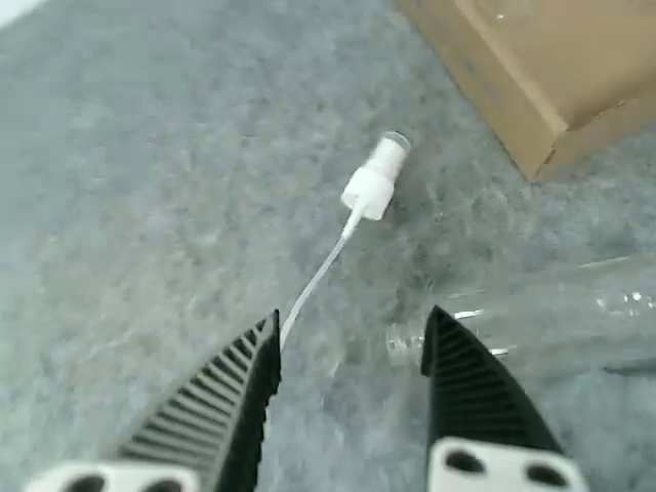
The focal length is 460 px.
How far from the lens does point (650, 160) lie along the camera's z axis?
0.207 metres

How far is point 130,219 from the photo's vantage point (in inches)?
9.98

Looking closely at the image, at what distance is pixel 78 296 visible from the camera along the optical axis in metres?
0.251

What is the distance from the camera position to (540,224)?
0.212 m

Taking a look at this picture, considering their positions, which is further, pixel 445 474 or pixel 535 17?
pixel 535 17

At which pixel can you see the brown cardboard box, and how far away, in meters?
(491, 72), 0.213 meters

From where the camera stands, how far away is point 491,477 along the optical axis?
70 millimetres

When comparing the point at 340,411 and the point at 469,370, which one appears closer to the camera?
the point at 469,370

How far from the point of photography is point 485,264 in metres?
0.212

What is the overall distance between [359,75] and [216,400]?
0.634 ft

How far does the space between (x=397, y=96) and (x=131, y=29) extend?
0.168 m

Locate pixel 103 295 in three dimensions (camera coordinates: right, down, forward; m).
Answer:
(-0.119, 0.025, 0.248)

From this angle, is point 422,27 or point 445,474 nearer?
point 445,474

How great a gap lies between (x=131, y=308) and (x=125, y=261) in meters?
0.025

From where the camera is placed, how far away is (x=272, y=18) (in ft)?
0.841

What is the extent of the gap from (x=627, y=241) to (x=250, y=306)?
0.572 feet

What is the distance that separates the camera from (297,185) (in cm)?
23.6

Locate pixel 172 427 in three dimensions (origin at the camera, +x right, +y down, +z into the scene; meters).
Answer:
(-0.028, 0.032, 0.084)
